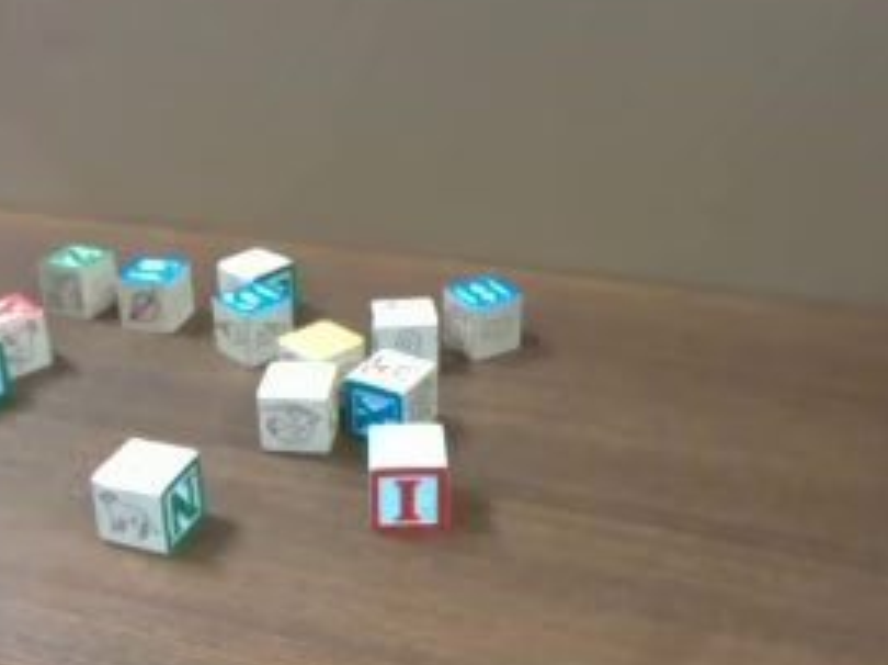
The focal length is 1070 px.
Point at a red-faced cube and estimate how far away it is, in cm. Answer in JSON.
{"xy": [406, 465], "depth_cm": 40.2}
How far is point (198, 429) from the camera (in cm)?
47.9
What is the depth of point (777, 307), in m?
0.593
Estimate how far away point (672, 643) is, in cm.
35.7
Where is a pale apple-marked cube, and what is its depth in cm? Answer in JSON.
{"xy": [485, 301], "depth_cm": 53.3}
